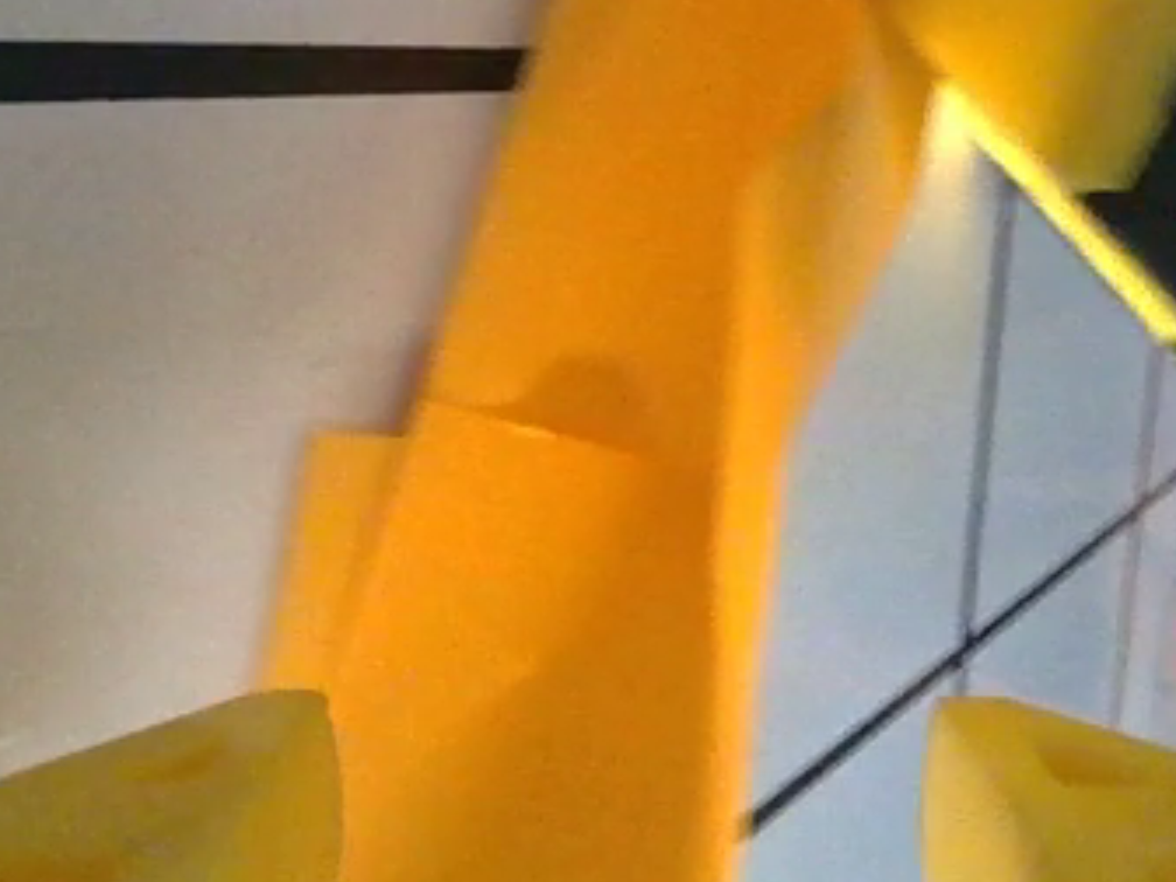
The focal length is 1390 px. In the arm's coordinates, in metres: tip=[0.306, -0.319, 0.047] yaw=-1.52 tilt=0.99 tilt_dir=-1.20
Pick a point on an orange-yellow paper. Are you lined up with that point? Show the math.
Orange-yellow paper: at (523, 607)
Where the gripper would land, going straight down: (280, 628)
Gap right in the picture ≈ 0.026 m
Gap up in the picture ≈ -0.006 m
Picture right, in the arm's axes = (cos(yaw), sin(yaw)) = (cos(-1.52), sin(-1.52)) = (0.051, -0.999)
Picture up, in the arm's axes = (-sin(yaw), cos(yaw)) = (0.999, 0.051)
Move = gap right * picture right + gap up * picture up = 0.026 * (0.051, -0.999) + (-0.006) * (0.999, 0.051) = (-0.005, -0.026) m
Goal = tip + move = (0.306, -0.319) + (-0.005, -0.026) = (0.301, -0.345) m
Distance to move = sqrt((-0.005)^2 + (-0.026)^2) = 0.026 m
Lined up (within 0.02 m)? 0.026 >= 0.02, so no
